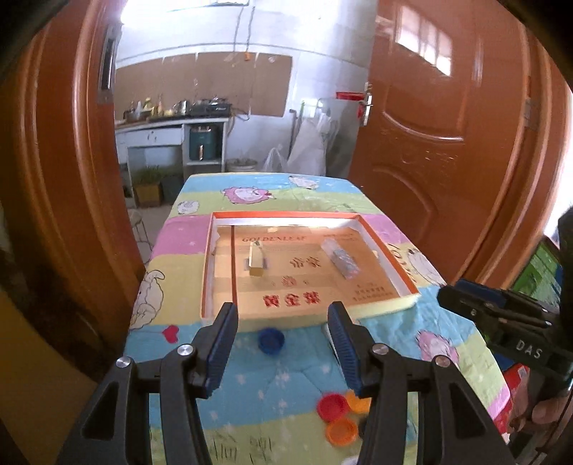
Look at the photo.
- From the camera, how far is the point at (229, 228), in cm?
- 39.9 centimetres
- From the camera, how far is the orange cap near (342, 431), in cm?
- 15.3 centimetres
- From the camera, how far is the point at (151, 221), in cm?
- 150.0 centimetres
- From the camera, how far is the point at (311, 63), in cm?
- 153.5 centimetres
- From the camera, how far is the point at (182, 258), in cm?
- 32.1 centimetres
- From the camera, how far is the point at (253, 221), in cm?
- 40.8 centimetres
